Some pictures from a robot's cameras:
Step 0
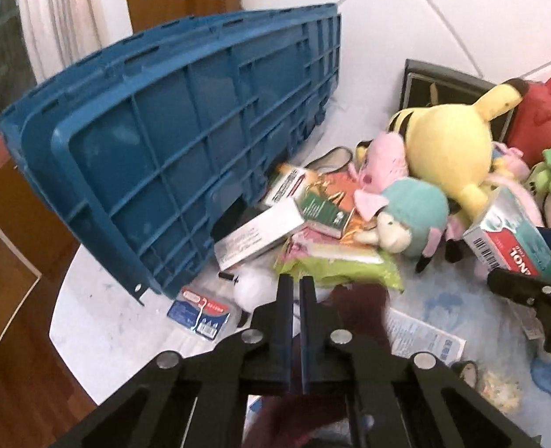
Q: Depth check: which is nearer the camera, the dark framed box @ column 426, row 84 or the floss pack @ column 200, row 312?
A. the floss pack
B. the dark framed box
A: A. the floss pack
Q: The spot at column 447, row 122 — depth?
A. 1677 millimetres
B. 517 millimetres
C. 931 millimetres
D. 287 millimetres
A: D. 287 millimetres
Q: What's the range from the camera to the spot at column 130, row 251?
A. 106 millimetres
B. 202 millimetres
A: B. 202 millimetres
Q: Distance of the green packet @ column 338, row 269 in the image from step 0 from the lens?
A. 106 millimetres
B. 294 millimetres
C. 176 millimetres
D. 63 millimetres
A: B. 294 millimetres
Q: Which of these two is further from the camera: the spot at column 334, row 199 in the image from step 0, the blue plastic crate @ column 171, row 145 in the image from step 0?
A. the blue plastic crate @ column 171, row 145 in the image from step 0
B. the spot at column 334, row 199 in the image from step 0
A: B. the spot at column 334, row 199 in the image from step 0
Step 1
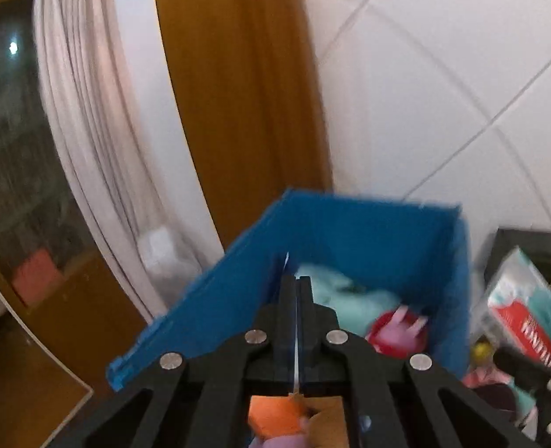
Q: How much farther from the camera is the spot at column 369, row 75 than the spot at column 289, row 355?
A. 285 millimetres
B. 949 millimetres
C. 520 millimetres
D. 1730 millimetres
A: A. 285 millimetres
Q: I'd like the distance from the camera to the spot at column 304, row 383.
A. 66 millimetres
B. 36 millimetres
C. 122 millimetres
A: A. 66 millimetres
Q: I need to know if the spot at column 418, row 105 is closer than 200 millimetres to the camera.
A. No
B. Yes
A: A. No
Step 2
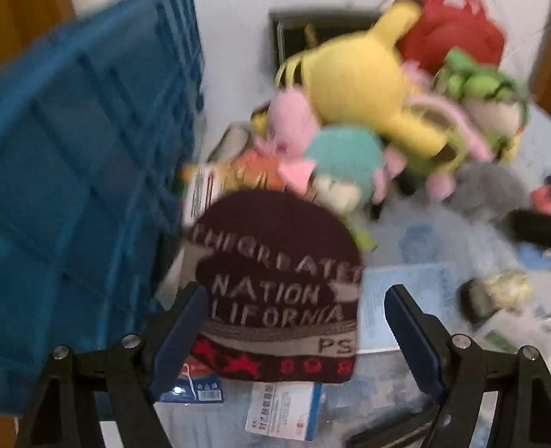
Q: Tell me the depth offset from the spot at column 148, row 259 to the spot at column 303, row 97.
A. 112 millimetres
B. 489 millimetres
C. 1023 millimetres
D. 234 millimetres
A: A. 112 millimetres
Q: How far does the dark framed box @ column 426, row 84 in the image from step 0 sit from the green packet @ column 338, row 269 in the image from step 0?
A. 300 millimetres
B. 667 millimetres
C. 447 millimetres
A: C. 447 millimetres
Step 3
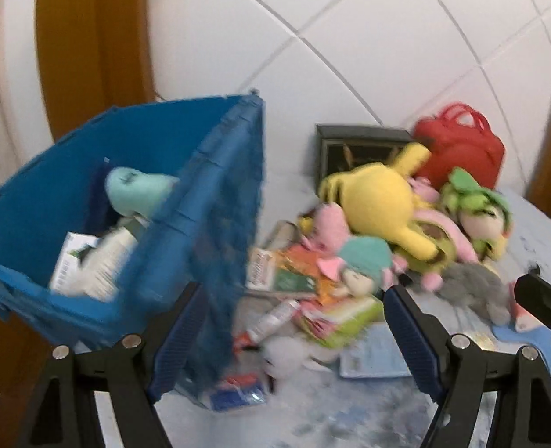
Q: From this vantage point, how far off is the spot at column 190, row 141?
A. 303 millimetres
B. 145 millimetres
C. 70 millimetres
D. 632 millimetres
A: D. 632 millimetres
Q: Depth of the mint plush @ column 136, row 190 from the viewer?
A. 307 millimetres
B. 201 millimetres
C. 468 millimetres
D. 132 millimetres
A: C. 468 millimetres
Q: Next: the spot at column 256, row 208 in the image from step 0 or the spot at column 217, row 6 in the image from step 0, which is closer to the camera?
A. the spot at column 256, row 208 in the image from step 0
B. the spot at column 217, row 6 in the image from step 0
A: A. the spot at column 256, row 208 in the image from step 0
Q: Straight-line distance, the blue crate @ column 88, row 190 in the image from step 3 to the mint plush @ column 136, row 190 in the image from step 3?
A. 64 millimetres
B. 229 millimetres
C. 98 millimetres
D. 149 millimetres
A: D. 149 millimetres
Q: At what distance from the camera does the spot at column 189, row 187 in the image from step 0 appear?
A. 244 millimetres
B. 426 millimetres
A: A. 244 millimetres
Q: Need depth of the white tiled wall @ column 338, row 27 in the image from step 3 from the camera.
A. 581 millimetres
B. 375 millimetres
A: A. 581 millimetres
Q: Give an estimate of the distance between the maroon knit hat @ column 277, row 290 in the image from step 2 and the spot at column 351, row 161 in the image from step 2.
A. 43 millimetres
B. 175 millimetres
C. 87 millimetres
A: B. 175 millimetres
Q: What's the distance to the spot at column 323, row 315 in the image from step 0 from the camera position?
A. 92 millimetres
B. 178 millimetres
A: A. 92 millimetres
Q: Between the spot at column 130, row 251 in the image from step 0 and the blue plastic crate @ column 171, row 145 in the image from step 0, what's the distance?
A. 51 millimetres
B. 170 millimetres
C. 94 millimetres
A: C. 94 millimetres
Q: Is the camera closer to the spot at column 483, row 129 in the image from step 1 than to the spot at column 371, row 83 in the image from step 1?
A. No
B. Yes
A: B. Yes
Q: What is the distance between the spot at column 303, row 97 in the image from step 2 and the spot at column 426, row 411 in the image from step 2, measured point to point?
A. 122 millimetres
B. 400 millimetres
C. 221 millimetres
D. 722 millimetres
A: B. 400 millimetres
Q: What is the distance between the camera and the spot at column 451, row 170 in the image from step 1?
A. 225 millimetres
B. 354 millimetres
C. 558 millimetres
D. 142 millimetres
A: B. 354 millimetres
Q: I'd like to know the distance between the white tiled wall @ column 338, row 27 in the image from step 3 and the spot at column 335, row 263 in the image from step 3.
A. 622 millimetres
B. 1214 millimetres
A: A. 622 millimetres
